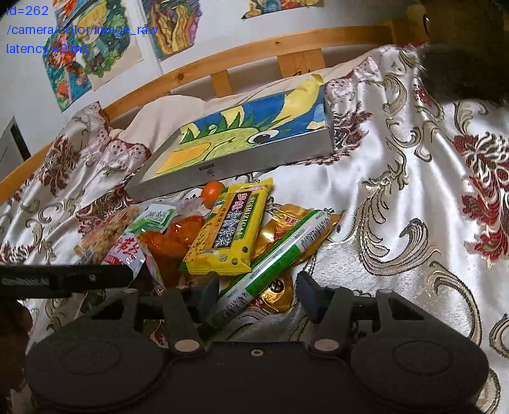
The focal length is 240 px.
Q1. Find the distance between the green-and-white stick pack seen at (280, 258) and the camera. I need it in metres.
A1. 0.159 meters.

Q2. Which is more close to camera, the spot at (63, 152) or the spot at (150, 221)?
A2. The spot at (150, 221).

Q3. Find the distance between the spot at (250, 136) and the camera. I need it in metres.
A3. 0.406 meters.

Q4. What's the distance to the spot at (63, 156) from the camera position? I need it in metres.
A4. 0.446 meters.

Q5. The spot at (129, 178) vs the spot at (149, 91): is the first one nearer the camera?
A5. Yes.

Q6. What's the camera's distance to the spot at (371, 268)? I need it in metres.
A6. 0.150 meters.

